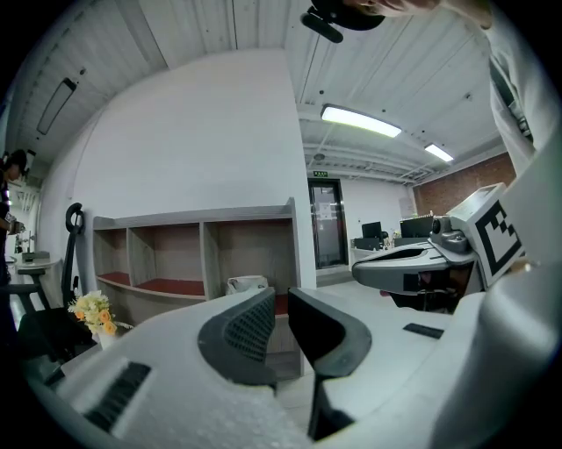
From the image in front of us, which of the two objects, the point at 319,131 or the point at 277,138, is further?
the point at 319,131

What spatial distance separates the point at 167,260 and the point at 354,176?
4.04m

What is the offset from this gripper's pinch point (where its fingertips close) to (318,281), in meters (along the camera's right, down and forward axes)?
(0.823, 1.260, 2.716)

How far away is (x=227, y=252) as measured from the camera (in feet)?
1.45

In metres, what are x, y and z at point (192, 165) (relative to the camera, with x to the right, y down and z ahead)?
(-0.366, -0.241, 0.462)

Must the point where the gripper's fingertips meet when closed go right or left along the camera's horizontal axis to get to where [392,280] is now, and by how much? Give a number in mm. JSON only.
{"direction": "right", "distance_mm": 99}

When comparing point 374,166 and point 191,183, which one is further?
point 374,166

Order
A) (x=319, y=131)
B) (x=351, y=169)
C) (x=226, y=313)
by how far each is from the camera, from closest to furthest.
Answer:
(x=226, y=313) → (x=319, y=131) → (x=351, y=169)

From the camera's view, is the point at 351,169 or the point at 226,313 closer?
the point at 226,313

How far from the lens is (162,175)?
1.449ft

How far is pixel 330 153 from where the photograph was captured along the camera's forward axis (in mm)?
2341

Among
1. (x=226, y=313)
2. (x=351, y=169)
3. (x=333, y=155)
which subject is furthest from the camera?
(x=351, y=169)

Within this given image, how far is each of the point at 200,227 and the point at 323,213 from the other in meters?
3.26

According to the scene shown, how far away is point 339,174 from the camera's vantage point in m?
3.13

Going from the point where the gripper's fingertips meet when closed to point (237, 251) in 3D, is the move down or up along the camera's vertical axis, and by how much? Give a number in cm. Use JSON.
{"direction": "down", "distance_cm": 4.4}

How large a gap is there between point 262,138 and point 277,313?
0.64 m

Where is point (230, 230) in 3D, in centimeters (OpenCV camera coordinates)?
(-18.1, 2.4, 45.1)

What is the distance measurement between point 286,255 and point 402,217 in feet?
15.76

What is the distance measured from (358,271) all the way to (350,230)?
3535 millimetres

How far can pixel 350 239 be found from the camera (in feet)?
10.47

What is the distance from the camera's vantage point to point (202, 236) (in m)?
0.32

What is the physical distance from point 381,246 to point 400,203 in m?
2.49

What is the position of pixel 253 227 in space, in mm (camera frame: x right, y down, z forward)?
(-100, 14, 461)

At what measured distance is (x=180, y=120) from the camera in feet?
1.57

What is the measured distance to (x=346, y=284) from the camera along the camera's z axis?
265.1 centimetres

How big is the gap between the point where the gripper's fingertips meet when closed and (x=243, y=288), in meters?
0.35

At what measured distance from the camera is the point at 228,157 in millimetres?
483
